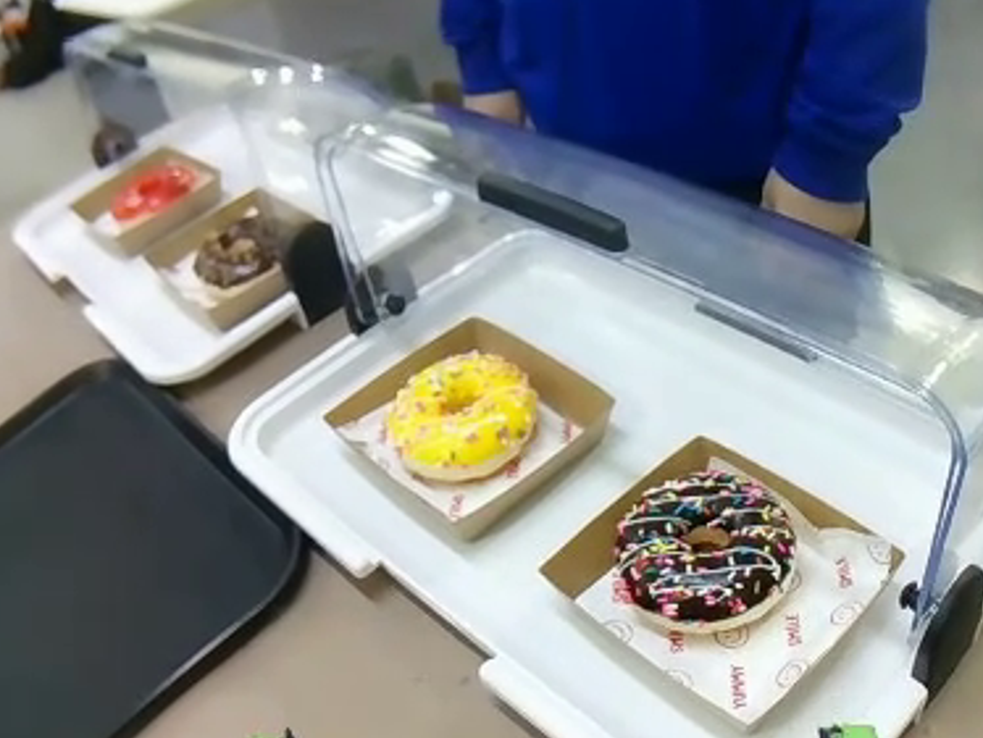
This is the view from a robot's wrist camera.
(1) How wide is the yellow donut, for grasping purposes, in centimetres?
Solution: 8.8 cm
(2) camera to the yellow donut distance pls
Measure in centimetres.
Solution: 56.6 cm
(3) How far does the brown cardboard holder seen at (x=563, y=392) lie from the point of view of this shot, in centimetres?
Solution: 59.4 cm
